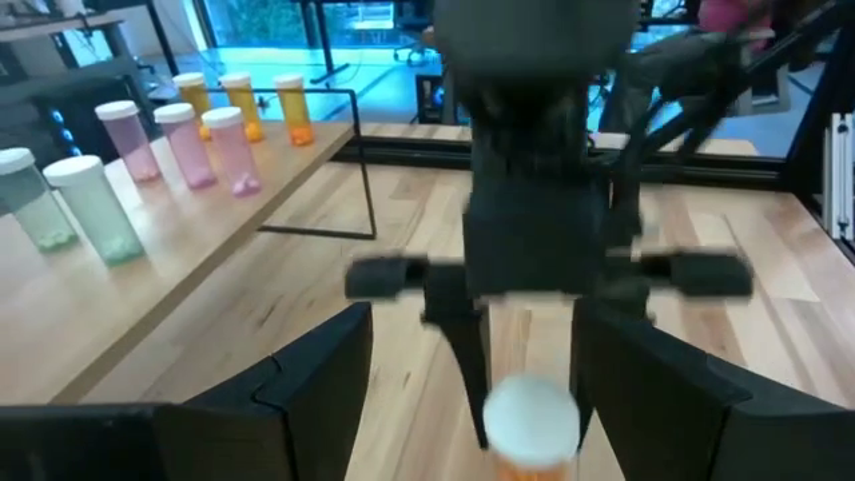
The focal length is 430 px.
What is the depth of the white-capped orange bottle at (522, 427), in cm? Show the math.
Physical span: about 4.4 cm
Endpoints: (485, 427), (579, 427)
Apparent span = 579 - 485 = 94 px
Distance from the camera = focal length * physical span / apparent span = 430 * 4.4 / 94 = 20.1 cm
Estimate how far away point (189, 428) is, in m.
0.040
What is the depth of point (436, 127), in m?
0.844
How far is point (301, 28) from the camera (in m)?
4.179
